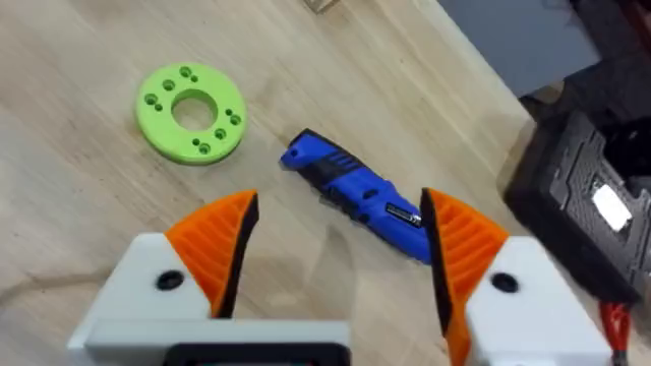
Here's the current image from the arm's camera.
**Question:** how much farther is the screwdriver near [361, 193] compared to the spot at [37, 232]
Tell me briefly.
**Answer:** Just about 7.9 centimeters.

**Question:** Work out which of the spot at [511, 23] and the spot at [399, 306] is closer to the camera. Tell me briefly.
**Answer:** The spot at [399, 306] is nearer the lens.

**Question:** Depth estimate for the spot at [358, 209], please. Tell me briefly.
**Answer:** The spot at [358, 209] sits about 35.8 centimeters away.

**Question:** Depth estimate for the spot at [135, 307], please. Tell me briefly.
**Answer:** Close to 10.7 centimeters.

